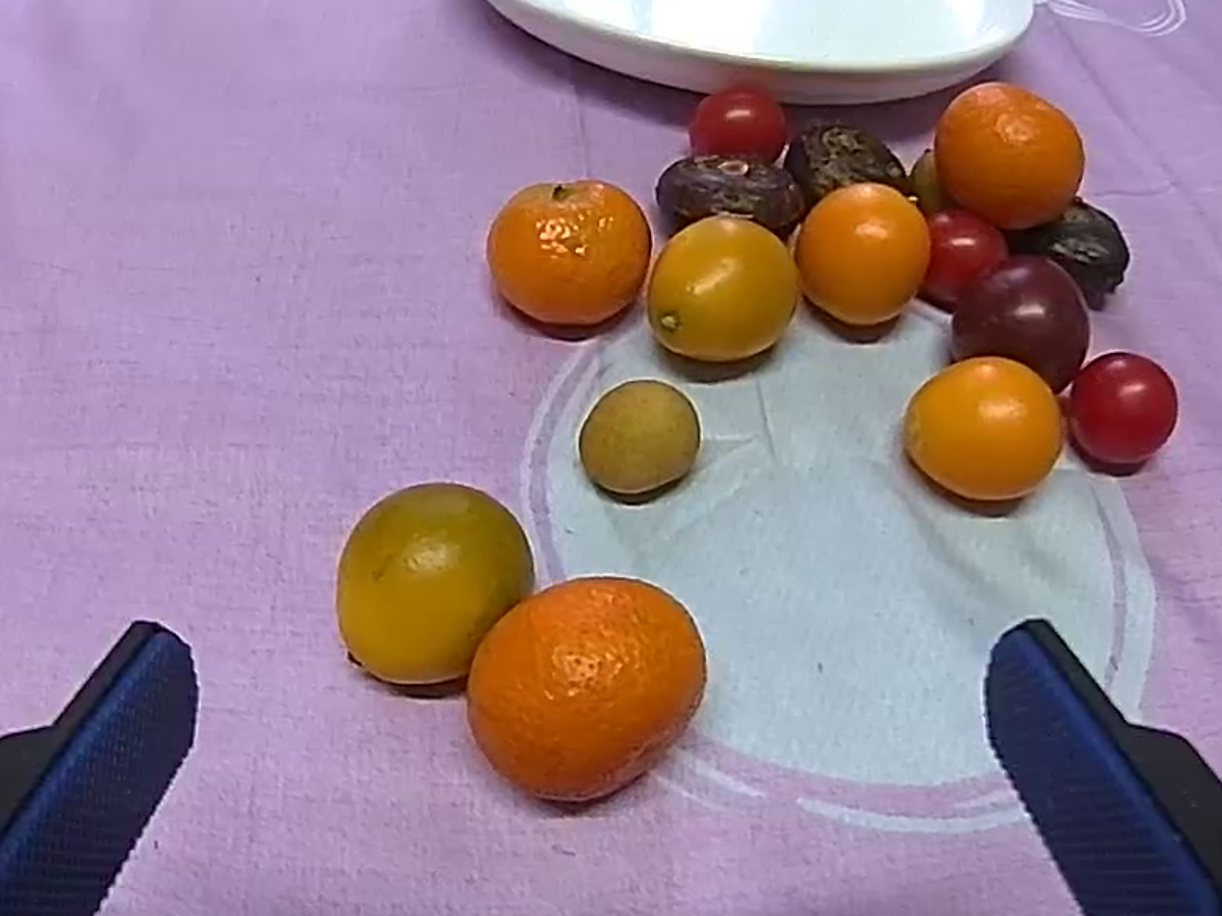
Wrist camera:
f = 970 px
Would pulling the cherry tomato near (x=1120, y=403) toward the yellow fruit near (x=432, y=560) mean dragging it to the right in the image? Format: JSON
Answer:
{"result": "no"}
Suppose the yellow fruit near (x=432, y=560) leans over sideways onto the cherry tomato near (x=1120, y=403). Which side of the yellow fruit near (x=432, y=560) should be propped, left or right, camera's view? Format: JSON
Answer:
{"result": "right"}
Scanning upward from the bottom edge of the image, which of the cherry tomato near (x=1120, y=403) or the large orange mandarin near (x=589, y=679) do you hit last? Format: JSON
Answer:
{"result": "the cherry tomato"}
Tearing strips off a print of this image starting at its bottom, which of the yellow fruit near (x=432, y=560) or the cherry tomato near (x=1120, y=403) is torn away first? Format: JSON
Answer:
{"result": "the yellow fruit"}
